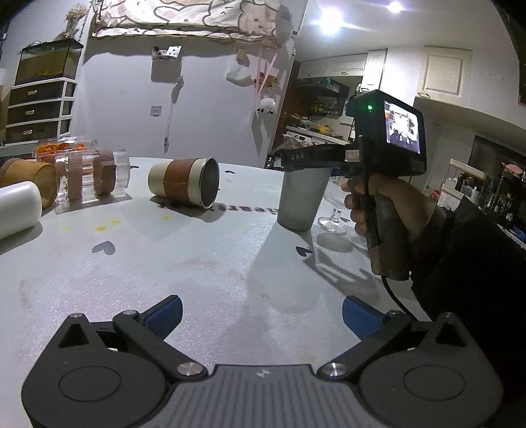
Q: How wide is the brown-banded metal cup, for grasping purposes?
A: about 2.8 inches
